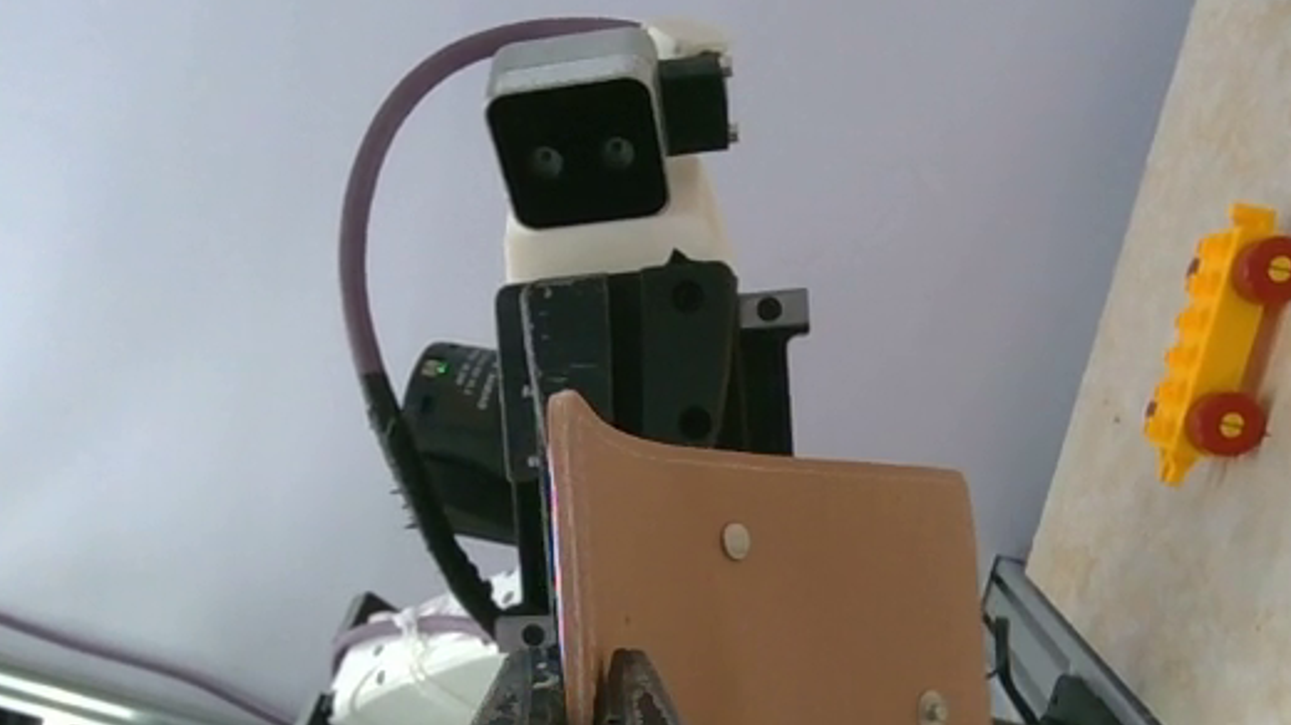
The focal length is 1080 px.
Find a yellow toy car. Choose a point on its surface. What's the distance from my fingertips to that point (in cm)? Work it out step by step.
Where the fingertips would meet: pixel (590, 667), depth ≈ 14.9 cm
Yellow toy car: pixel (1250, 269), depth ≈ 43.1 cm
Forward = object depth − fingertip depth = 43.1 − 14.9 = 28.2 cm
Right of the fingertips ≈ 25.9 cm
Down from the fingertips ≈ -12.1 cm
Distance = √(forward² + right² + down²) = √(28.2² + 25.9² + (-12.1)²) = 40.2 cm
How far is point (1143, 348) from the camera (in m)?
0.590
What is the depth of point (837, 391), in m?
0.760
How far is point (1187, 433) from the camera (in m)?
0.450
